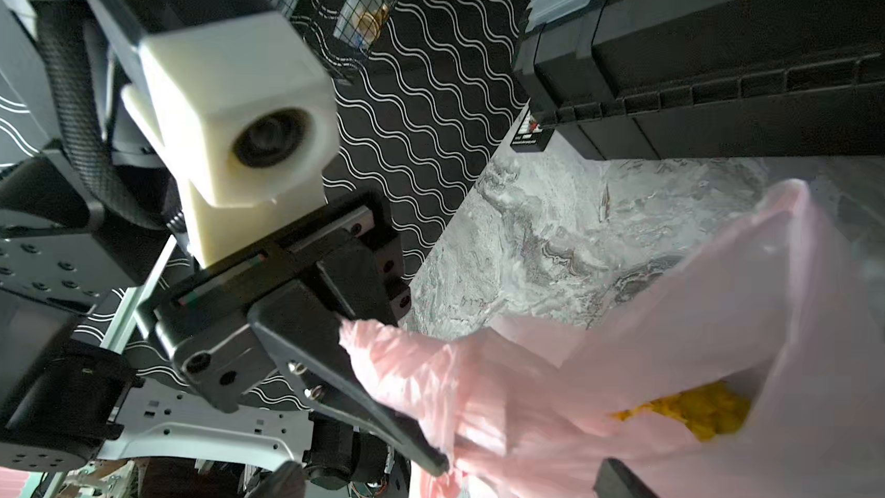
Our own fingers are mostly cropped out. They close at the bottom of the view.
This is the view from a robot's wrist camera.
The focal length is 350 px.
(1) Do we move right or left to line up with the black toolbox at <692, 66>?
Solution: right
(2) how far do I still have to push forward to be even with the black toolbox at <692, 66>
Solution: 25cm
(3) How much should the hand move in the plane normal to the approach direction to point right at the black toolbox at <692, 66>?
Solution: right by 18cm; up by 11cm
